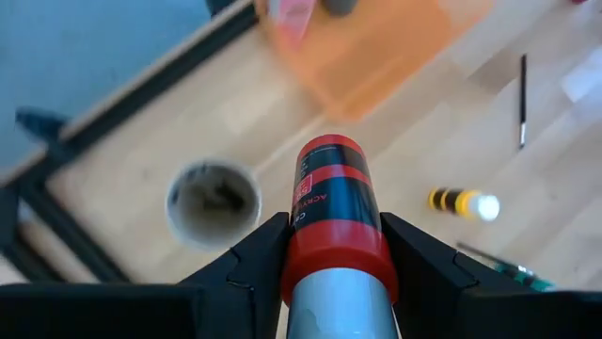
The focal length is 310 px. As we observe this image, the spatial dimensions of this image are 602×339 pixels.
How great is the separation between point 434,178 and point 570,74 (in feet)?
0.925

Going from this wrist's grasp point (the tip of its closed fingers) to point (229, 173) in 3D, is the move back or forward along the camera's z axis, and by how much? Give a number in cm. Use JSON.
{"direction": "forward", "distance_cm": 18.6}

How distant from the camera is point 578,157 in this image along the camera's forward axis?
0.474 m

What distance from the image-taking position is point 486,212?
0.343 meters

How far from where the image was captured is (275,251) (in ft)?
0.251

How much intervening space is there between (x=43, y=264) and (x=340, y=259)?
43.4cm

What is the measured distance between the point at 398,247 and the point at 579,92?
22.98 inches

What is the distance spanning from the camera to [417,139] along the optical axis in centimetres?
43.6

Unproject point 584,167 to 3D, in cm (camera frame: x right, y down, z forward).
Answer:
(44.4, -0.9, 47.6)

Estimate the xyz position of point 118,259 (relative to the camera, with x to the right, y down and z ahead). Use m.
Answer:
(-0.232, 0.109, 0.379)

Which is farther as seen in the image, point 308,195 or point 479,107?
point 479,107

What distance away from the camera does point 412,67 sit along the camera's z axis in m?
0.435

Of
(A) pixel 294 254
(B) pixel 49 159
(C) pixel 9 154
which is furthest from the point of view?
(C) pixel 9 154

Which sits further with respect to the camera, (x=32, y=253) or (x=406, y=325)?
(x=32, y=253)

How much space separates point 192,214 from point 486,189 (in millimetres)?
413

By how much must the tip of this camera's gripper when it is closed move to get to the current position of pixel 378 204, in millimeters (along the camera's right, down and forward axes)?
(95, 26, 319)

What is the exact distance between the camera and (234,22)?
1.281 ft

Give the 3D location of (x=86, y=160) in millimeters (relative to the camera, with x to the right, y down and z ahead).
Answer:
(-269, -15, 372)

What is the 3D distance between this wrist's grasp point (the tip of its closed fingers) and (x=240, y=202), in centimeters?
22.7

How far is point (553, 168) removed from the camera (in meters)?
0.468

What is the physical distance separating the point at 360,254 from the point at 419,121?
403 millimetres

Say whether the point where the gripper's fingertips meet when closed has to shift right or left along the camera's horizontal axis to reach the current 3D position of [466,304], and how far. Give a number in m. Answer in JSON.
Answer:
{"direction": "right", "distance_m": 0.020}

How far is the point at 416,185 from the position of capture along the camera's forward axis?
0.436 m

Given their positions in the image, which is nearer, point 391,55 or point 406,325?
point 406,325

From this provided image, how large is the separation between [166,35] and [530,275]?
2.030 feet

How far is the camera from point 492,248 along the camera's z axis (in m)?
0.453

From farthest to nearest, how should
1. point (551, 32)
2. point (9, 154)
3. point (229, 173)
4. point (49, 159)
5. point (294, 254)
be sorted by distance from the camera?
point (551, 32)
point (9, 154)
point (49, 159)
point (229, 173)
point (294, 254)
